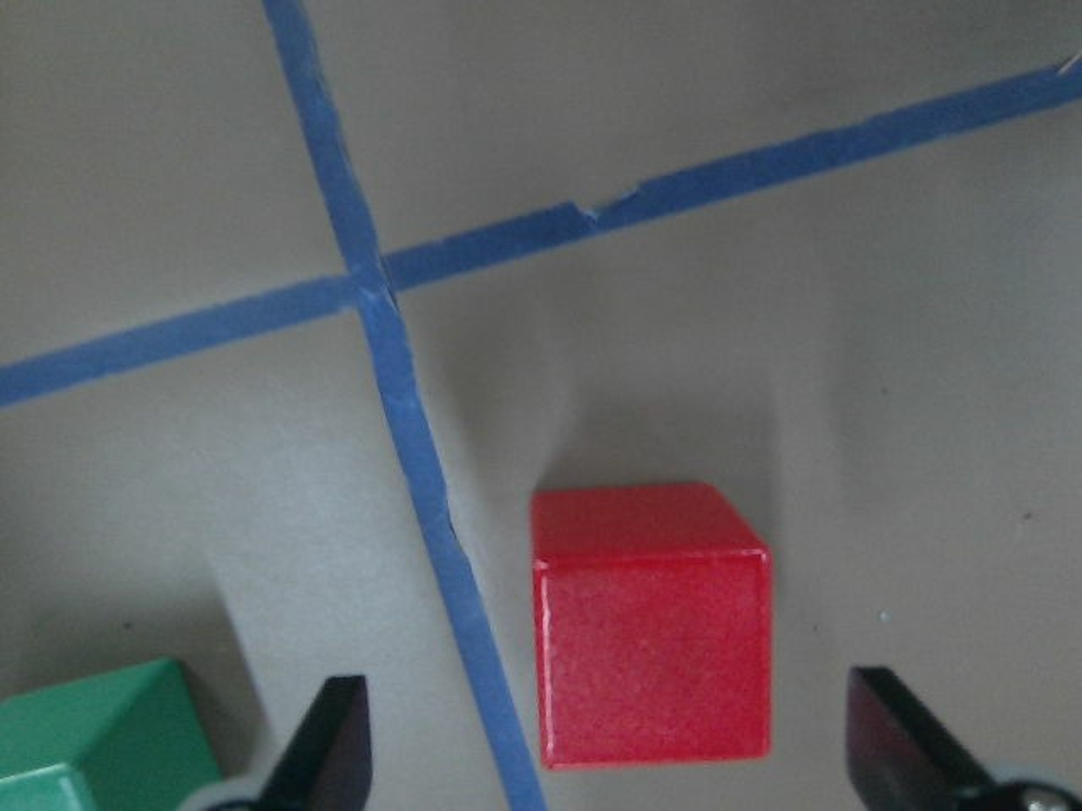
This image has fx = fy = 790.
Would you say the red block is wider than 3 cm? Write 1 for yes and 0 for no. 1
